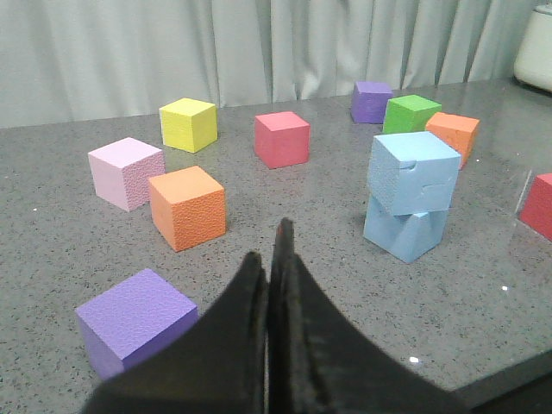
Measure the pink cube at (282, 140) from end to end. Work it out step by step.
Real size: about 8.3 cm
Edge pixels: (282, 112), (282, 166)
Apparent size = 166 - 112 = 54 px
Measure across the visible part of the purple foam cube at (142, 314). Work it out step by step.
Real size: about 7.7 cm
Edge pixels: (85, 348), (180, 293)
Apparent size = sqrt((180 - 85)^2 + (348 - 293)^2) = 110 px
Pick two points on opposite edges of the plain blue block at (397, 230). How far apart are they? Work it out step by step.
Real size: about 8.2 cm
Edge pixels: (365, 224), (441, 239)
Apparent size = sqrt((441 - 365)^2 + (239 - 224)^2) = 77 px
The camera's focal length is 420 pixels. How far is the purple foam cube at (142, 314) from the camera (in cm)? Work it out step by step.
Distance from the camera = focal length * real size / apparent size = 420 * 7.7 / 110 = 29.4 cm
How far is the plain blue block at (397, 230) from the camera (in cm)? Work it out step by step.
Distance from the camera = focal length * real size / apparent size = 420 * 8.2 / 77 = 44.7 cm
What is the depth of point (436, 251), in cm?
45.8
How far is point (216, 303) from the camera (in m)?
0.091
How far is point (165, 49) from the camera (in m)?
0.736
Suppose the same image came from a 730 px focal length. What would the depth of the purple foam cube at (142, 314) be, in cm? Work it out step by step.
Distance from the camera = focal length * real size / apparent size = 730 * 7.7 / 110 = 51.1 cm
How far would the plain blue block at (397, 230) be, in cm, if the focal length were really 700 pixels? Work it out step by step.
Distance from the camera = focal length * real size / apparent size = 700 * 8.2 / 77 = 74.5 cm
